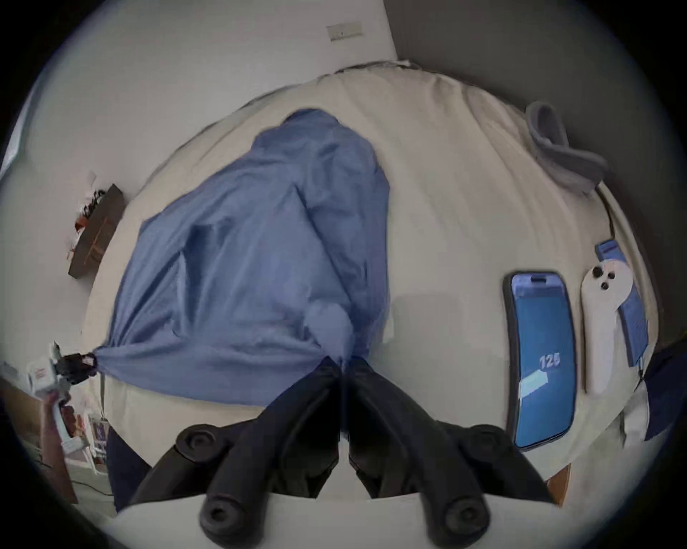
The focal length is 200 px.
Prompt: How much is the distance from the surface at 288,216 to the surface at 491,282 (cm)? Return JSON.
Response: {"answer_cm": 23.1}

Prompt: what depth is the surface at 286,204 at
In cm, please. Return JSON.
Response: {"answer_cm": 23.9}

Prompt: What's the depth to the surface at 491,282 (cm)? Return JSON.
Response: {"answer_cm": 16.5}

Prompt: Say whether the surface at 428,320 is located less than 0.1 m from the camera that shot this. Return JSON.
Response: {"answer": false}

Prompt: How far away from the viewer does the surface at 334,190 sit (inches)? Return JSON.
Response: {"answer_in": 9.3}

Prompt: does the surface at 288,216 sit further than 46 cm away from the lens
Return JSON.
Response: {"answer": false}

